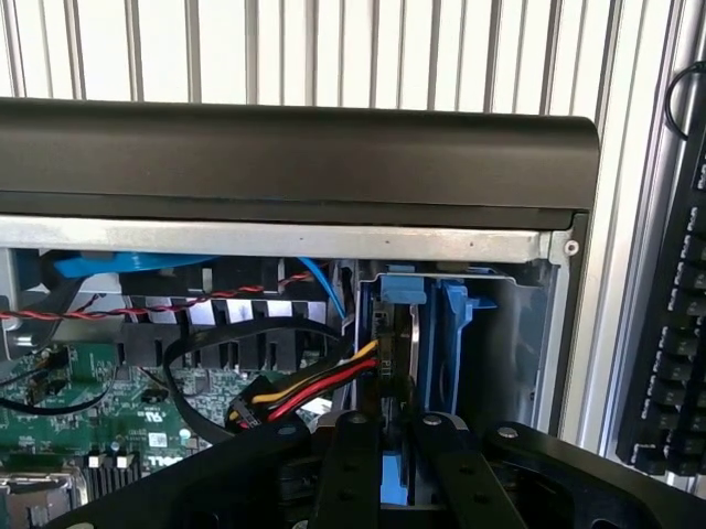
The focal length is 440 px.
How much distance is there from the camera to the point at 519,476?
0.10m

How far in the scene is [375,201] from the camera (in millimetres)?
140

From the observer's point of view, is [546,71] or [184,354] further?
[546,71]

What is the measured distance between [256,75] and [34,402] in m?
0.28

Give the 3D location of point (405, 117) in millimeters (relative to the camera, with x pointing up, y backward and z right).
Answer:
(50, -142, 17)

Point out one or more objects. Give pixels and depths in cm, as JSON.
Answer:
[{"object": "green circuit board", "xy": [71, 428], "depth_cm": 32.7}, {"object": "disk", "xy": [399, 353], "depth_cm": 17.4}]

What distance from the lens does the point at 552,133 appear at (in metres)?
0.14

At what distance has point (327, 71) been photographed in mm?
299

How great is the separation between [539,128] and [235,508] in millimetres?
138

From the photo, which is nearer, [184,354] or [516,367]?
[516,367]

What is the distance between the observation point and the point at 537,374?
0.551ft

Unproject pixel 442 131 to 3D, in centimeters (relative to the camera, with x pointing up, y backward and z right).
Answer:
(4.4, -13.9, 2.9)

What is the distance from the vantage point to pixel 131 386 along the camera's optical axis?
320 millimetres

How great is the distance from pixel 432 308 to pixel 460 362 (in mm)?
33

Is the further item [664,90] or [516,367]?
[664,90]

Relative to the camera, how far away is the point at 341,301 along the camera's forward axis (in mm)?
216

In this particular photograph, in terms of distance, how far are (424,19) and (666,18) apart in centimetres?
16.2

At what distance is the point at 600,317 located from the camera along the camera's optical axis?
1.103 ft
